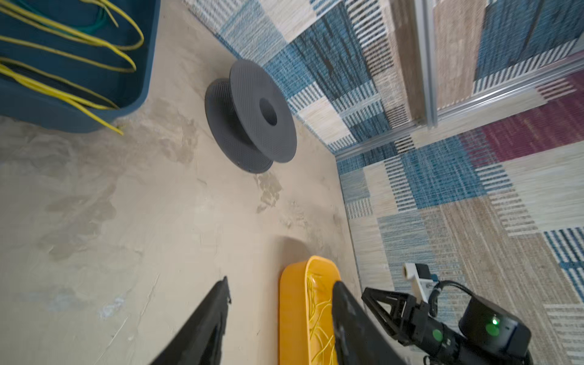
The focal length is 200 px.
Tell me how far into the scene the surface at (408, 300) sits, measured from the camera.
15.1in

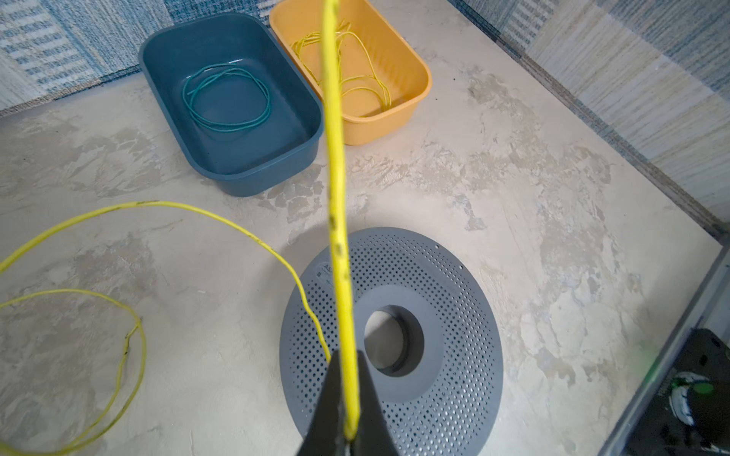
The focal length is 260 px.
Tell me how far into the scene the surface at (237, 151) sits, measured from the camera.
14.0in

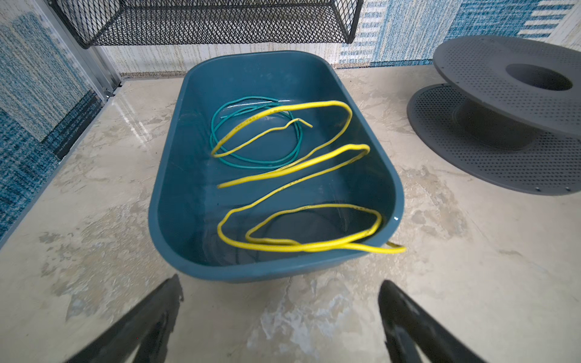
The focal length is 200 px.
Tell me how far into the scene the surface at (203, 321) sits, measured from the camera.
5.8in

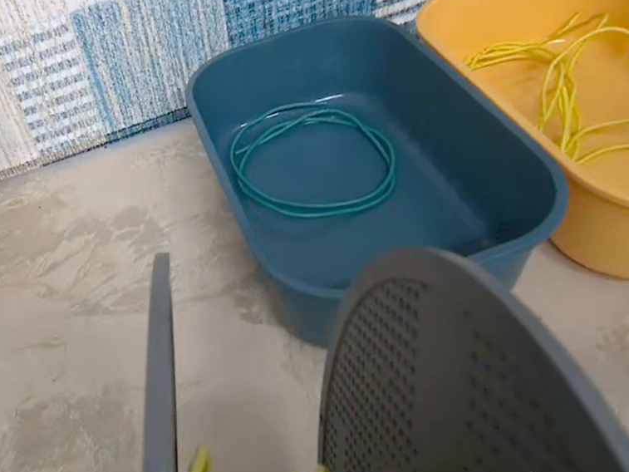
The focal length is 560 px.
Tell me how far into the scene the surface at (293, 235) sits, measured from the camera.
15.4in

